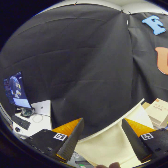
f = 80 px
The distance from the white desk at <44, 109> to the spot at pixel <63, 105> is 23 cm.
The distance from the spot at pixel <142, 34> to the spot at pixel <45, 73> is 115 cm.
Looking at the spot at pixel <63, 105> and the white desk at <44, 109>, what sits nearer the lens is the white desk at <44, 109>.
